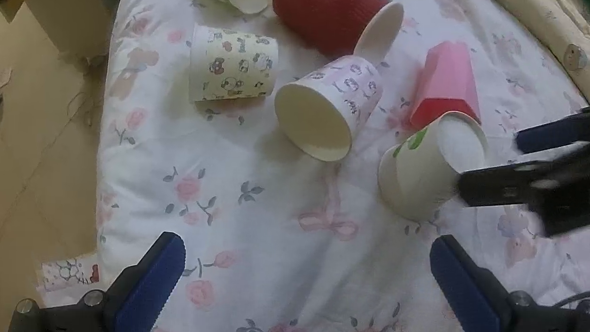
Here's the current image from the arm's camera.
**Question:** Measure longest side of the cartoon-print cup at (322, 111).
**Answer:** Around 8.9 centimeters, longest side.

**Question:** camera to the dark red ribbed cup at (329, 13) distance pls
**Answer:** The depth is 24.0 centimeters.

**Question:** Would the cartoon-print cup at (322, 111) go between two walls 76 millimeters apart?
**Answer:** yes

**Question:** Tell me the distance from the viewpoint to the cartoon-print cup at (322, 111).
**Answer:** The depth is 20.2 centimeters.

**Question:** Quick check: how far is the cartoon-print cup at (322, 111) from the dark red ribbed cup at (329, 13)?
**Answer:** Best guess: 10.5 centimeters.

